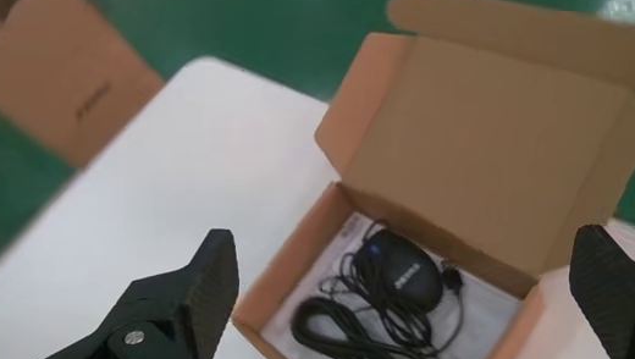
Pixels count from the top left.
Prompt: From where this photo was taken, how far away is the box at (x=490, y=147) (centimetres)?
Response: 45.9 cm

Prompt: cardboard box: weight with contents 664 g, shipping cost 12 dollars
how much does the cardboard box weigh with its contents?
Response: 664 g

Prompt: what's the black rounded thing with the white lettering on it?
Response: looks like a computer mouse

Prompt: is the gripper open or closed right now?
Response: it's open, with its two fingers spread wide apart.

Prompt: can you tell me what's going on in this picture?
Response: an open cardboard box holding a black mouse-like device and a coiled black cable sits on a white table, with gripper fingers at the edges and a green floor behind.

